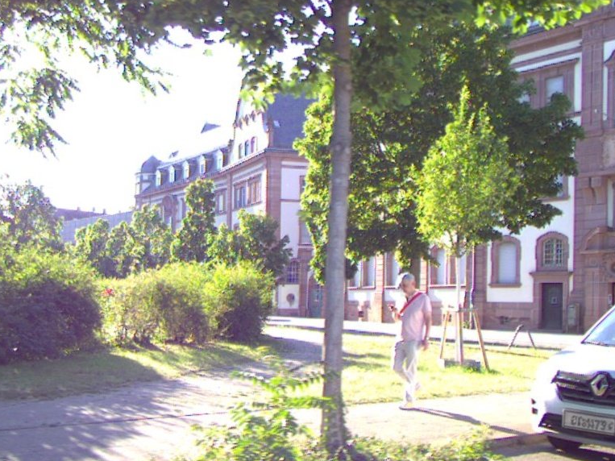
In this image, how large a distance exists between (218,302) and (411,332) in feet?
34.6

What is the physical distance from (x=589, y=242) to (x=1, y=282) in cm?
3442

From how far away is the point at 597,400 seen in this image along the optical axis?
26.0ft

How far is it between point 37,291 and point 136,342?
10.3ft

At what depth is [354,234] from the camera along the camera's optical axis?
2664 centimetres

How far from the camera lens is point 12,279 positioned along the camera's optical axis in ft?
42.8

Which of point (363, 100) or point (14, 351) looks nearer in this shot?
point (363, 100)

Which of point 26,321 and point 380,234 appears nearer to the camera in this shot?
point 26,321

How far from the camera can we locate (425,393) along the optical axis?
1129 cm

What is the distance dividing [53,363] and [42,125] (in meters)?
3.86

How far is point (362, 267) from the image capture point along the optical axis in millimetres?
60344

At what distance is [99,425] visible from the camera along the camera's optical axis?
7.50 m

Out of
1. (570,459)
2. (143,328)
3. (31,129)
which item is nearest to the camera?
(570,459)

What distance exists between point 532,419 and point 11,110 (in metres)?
9.23

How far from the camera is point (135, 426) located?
7527 millimetres

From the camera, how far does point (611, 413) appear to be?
7.86 metres

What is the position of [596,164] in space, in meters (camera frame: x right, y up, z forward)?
(13.67, 2.95, 42.85)

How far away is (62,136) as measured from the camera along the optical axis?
13.2 meters

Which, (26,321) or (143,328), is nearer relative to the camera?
(26,321)

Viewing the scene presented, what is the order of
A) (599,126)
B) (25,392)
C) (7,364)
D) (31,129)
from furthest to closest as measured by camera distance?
(599,126), (31,129), (7,364), (25,392)

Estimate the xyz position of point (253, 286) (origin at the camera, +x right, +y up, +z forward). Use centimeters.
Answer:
(-153, -148, 2199)

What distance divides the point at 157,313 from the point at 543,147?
42.0 feet

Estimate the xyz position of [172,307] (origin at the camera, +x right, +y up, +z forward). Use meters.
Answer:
(-3.16, -1.72, 18.41)
